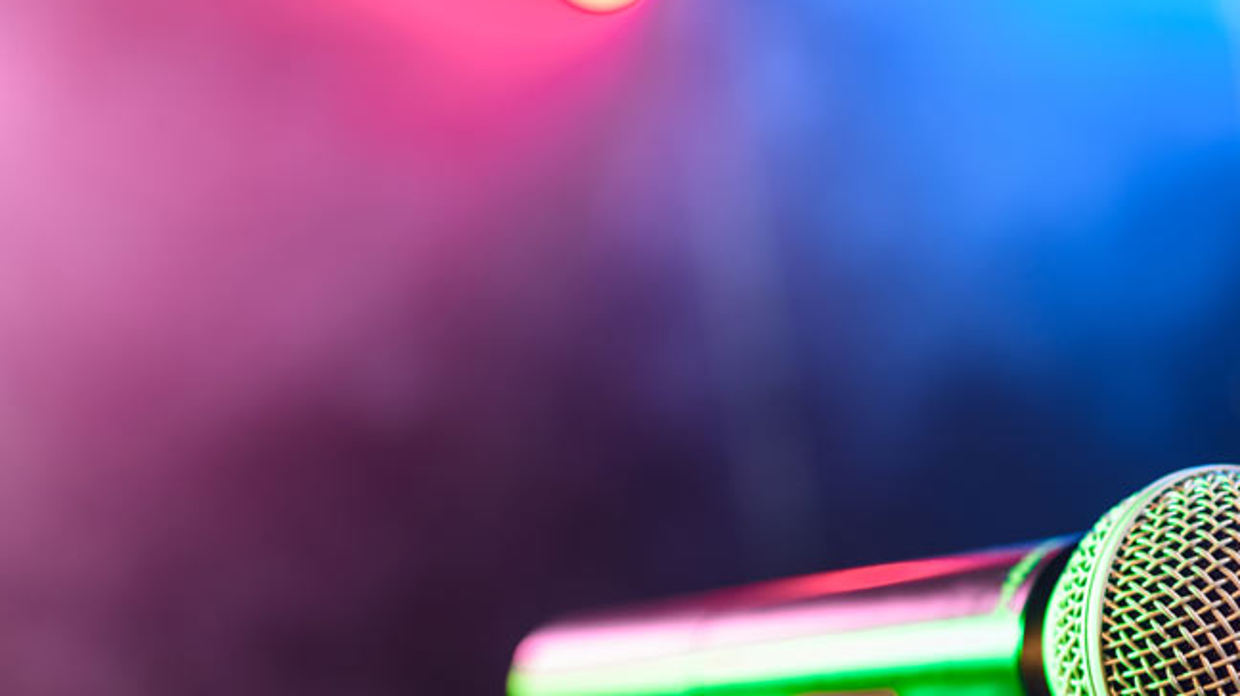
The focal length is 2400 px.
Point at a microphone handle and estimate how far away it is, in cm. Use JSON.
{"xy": [802, 666], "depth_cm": 41.0}
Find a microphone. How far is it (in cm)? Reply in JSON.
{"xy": [1011, 651], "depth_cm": 35.2}
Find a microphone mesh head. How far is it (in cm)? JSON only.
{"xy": [1223, 633], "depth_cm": 32.1}
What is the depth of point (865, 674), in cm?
38.9
